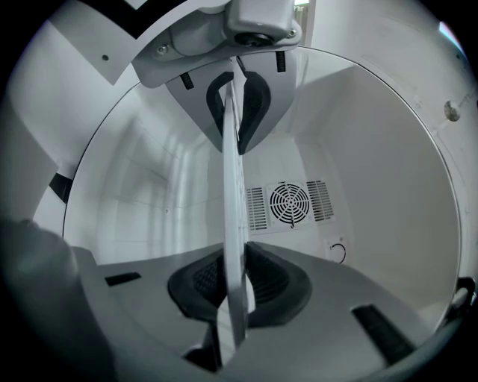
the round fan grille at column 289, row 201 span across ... 87mm
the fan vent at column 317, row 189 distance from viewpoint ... 230mm
